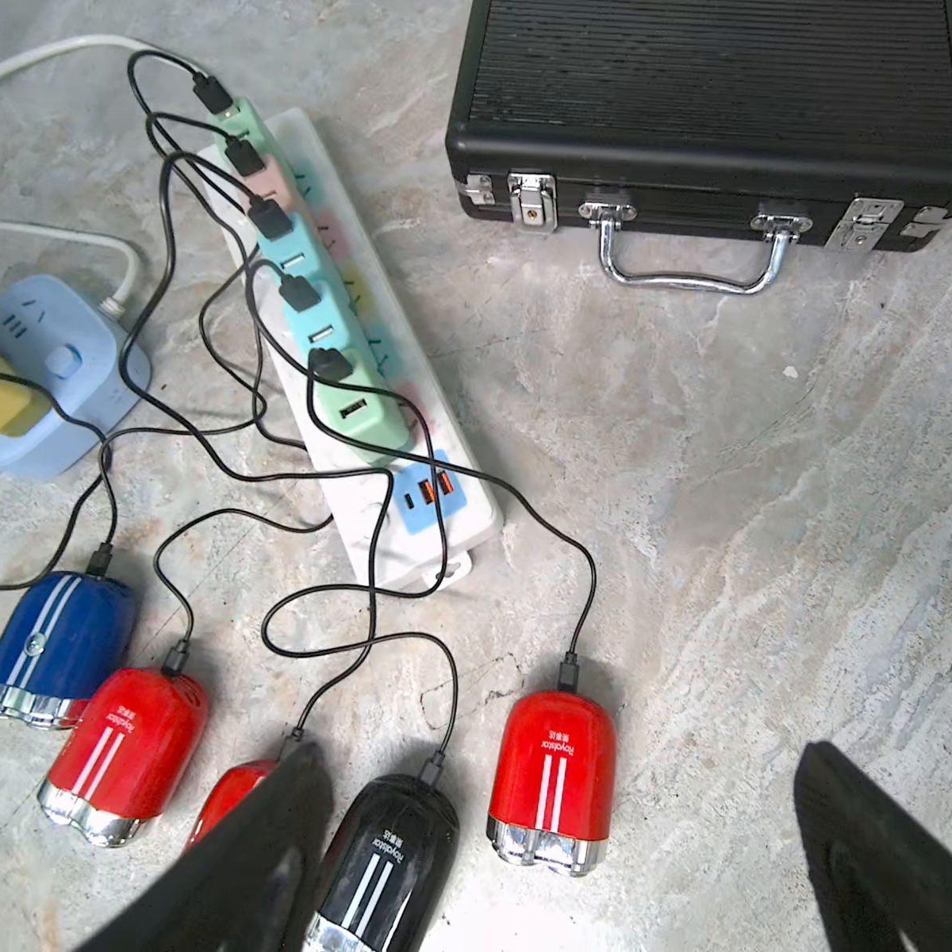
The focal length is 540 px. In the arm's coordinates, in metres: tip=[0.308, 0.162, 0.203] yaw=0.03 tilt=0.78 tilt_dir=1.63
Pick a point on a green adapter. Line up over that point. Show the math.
Green adapter: at (355, 403)
Spot straight below the gripper: (568, 703)
Offset right in the image ≈ -0.100 m
Offset up in the image ≈ 0.125 m
Image right, in the arm's axes = (cos(yaw), sin(yaw)) = (cos(0.03), sin(0.03)) = (1.000, 0.030)
Image up, in the arm's axes = (-sin(yaw), cos(yaw)) = (-0.030, 1.000)
Move = offset right * image right + offset up * image up = -0.100 * (1.000, 0.030) + 0.125 * (-0.030, 1.000) = (-0.104, 0.122) m
Goal = tip + move = (0.308, 0.162) + (-0.104, 0.122) = (0.204, 0.284) m
Distance to move = sqrt((-0.104)^2 + 0.122^2) = 0.160 m
Lined up already (within 0.02 m)? 0.160 >= 0.02, so no
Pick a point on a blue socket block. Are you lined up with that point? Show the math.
Blue socket block: at (26, 330)
Spot straight below the gripper: (568, 703)
Offset right in the image ≈ -0.325 m
Offset up in the image ≈ 0.192 m
Image right, in the arm's axes = (cos(yaw), sin(yaw)) = (cos(0.03), sin(0.03)) = (1.000, 0.030)
Image up, in the arm's axes = (-sin(yaw), cos(yaw)) = (-0.030, 1.000)
Move = offset right * image right + offset up * image up = -0.325 * (1.000, 0.030) + 0.192 * (-0.030, 1.000) = (-0.331, 0.182) m
Goal = tip + move = (0.308, 0.162) + (-0.331, 0.182) = (-0.023, 0.344) m
Distance to move = sqrt((-0.331)^2 + 0.182^2) = 0.378 m
Lined up (within 0.02 m)? 0.378 >= 0.02, so no
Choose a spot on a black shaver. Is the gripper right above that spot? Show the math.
Black shaver: at (389, 857)
Spot straight below the gripper: (568, 703)
Offset right in the image ≈ -0.082 m
Offset up in the image ≈ -0.062 m
Image right, in the arm's axes = (cos(yaw), sin(yaw)) = (cos(0.03), sin(0.03)) = (1.000, 0.030)
Image up, in the arm's axes = (-sin(yaw), cos(yaw)) = (-0.030, 1.000)
Move = offset right * image right + offset up * image up = -0.082 * (1.000, 0.030) + (-0.062) * (-0.030, 1.000) = (-0.080, -0.064) m
Goal = tip + move = (0.308, 0.162) + (-0.080, -0.064) = (0.228, 0.098) m
Distance to move = sqrt((-0.080)^2 + (-0.064)^2) = 0.102 m
Lined up (within 0.02 m)? 0.102 >= 0.02, so no
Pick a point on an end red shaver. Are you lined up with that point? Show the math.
End red shaver: at (554, 774)
Spot straight below the gripper: (568, 703)
Offset right in the image ≈ -0.007 m
Offset up in the image ≈ -0.029 m
Image right, in the arm's axes = (cos(yaw), sin(yaw)) = (cos(0.03), sin(0.03)) = (1.000, 0.030)
Image up, in the arm's axes = (-sin(yaw), cos(yaw)) = (-0.030, 1.000)
Move = offset right * image right + offset up * image up = -0.007 * (1.000, 0.030) + (-0.029) * (-0.030, 1.000) = (-0.006, -0.029) m
Goal = tip + move = (0.308, 0.162) + (-0.006, -0.029) = (0.302, 0.133) m
Distance to move = sqrt((-0.006)^2 + (-0.029)^2) = 0.030 m
Lined up (within 0.02 m)? 0.030 >= 0.02, so no
